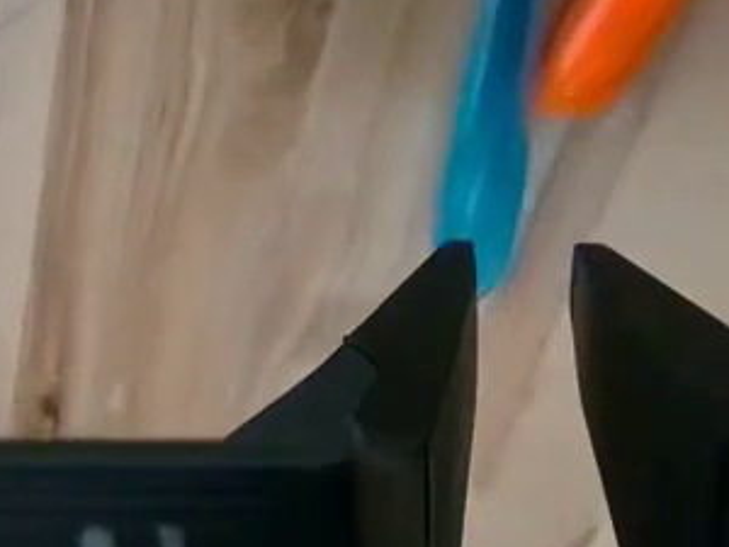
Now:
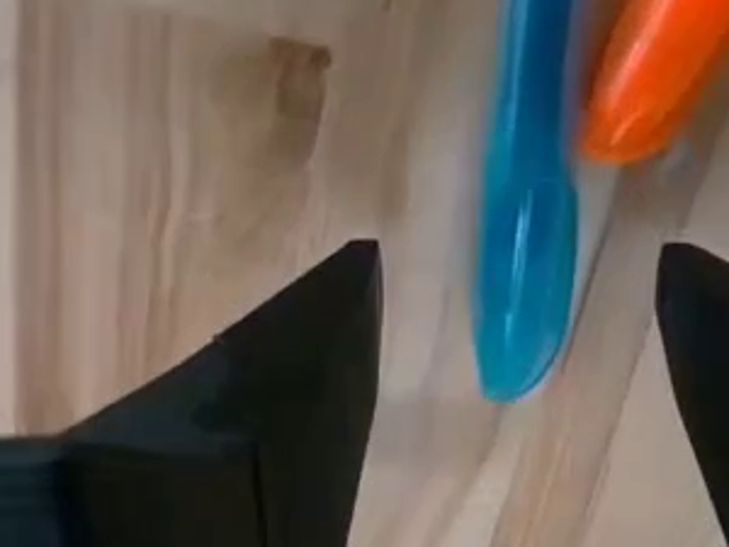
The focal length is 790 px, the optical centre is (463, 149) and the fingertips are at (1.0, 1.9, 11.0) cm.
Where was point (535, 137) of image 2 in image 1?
[498, 91]
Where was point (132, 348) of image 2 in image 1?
[136, 241]
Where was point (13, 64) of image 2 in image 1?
out of view
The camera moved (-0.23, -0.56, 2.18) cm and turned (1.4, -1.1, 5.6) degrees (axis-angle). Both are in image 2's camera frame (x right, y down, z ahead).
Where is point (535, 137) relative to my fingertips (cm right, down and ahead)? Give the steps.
In image 1: (498, 91)
Lens distortion: small
Corrected for the turn = (498, 91) rotated by (-1.4, 1.1, -5.6) degrees = (508, 106)
Shift in y = 106 − 137 = -31 px
Pixels from centre = 106 − 149 = -43 px
Depth = (focal length × move down − pixels from centre × move ahead) ÷ shift = (790 × (-0.56) − (-43) × 2.18) ÷ (-31) = (-442.4 − (-93.74)) ÷ (-31) = -348.66 ÷ (-31) = 11.2 cm
Right of the camera = (x − centre x) × depth ÷ focal length = (535 − 463) × 11.2 ÷ 790 = 1.0 cm
Down from the camera = (y − centre y) × depth ÷ focal length = (137 − 149) × 11.2 ÷ 790 = -0.2 cm
Offset = (right, down, depth) − fingertips = (1.0, -0.2, 11.2) − (1.0, 1.9, 11.0) = (0.0, -2.1, 0.2) cm
Between the fingers? no
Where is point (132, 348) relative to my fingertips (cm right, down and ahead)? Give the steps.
In image 1: (136, 241)
Lens distortion: small
Corrected for the turn = (136, 241) rotated by (-1.4, 1.1, -5.6) degrees = (164, 290)
Shift in y = 290 − 348 = -58 px
Pixels from centre = 290 − 149 = 141 px
Depth = (focal length × move down − pixels from centre × move ahead) ÷ shift = (790 × (-0.56) − 141 × 2.18) ÷ (-58) = (-442.4 − 307.38) ÷ (-58) = -749.78 ÷ (-58) = 12.9 cm
Right of the camera = (x − centre x) × depth ÷ focal length = (132 − 463) × 12.9 ÷ 790 = -5.4 cm
Down from the camera = (y − centre y) × depth ÷ focal length = (348 − 149) × 12.9 ÷ 790 = 3.2 cm
Offset = (right, down, depth) − fingertips = (-5.4, 3.2, 12.9) − (1.0, 1.9, 11.0) = (-6.4, 1.3, 1.9) cm
Between the fingers? no
